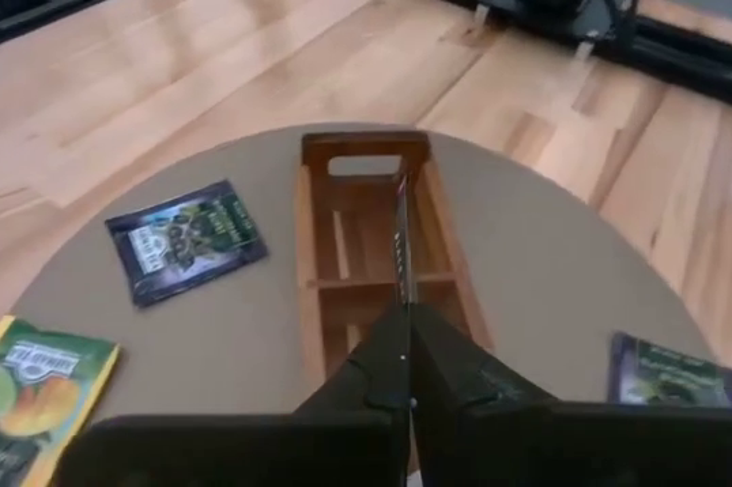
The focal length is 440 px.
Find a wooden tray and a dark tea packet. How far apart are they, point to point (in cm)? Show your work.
Wooden tray: pixel (344, 204), depth ≈ 26.2 cm
Dark tea packet: pixel (187, 240), depth ≈ 25.5 cm
Offset across the image ≈ 9.4 cm
Depth offset = 26.2 - 25.5 = 0.7 cm
Total distance = √(offset across the image² + depth offset²) = √(9.4² + 0.7²) = 9.4 cm
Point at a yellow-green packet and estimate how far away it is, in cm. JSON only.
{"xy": [21, 396], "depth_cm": 19.7}
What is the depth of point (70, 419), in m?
0.20
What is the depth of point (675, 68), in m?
0.40
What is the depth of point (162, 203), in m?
0.27
